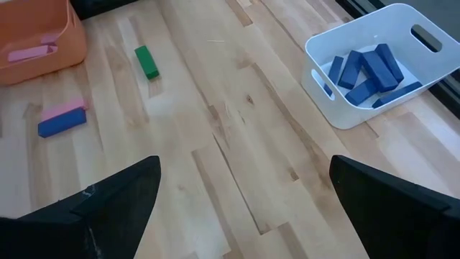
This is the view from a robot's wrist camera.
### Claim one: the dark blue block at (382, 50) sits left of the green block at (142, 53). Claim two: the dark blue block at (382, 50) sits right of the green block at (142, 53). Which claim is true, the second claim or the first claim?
the second claim

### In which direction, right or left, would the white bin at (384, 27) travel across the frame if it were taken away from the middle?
right

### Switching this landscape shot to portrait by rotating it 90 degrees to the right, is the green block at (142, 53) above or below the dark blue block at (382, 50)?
above

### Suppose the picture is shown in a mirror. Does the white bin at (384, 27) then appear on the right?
no

